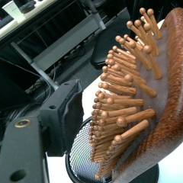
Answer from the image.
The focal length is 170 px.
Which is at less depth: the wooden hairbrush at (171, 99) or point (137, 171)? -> the wooden hairbrush at (171, 99)
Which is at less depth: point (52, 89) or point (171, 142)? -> point (171, 142)
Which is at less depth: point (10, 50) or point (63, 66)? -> point (10, 50)
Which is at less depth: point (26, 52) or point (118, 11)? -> point (26, 52)
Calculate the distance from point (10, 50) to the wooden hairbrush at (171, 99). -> 5.7 ft
